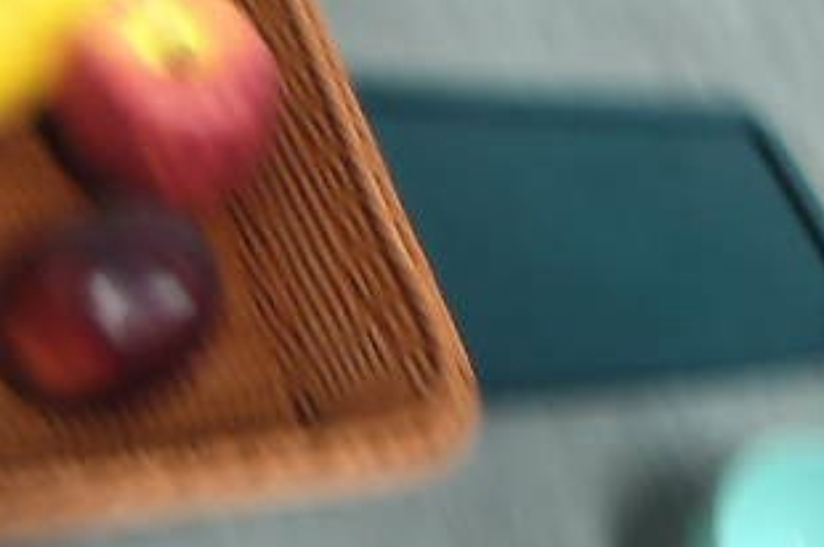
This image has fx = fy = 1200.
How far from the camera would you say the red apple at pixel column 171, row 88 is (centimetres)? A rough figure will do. 37
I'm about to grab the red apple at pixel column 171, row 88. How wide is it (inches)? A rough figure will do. 3
